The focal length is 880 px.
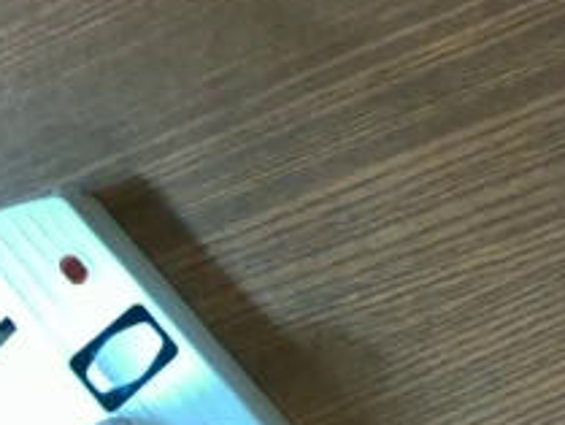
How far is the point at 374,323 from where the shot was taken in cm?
21.5

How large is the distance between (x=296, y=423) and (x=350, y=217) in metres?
0.05

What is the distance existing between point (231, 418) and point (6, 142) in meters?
0.10

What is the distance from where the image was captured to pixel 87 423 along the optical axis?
0.20 m

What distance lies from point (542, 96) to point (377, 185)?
45 mm

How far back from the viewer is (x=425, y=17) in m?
0.21

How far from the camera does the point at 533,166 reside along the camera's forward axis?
0.20m

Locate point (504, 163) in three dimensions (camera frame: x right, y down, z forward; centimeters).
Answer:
(5.4, -1.2, 20.7)

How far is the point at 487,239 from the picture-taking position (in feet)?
0.68

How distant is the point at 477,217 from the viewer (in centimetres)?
20.9

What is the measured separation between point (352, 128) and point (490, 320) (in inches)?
2.25

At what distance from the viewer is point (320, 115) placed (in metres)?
0.22

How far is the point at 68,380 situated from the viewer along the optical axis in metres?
0.21

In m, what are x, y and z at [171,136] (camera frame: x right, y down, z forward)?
(-0.027, -0.020, 0.227)

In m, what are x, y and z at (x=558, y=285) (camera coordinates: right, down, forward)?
(0.066, 0.017, 0.205)

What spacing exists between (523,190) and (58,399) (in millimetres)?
117

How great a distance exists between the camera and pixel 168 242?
0.23m
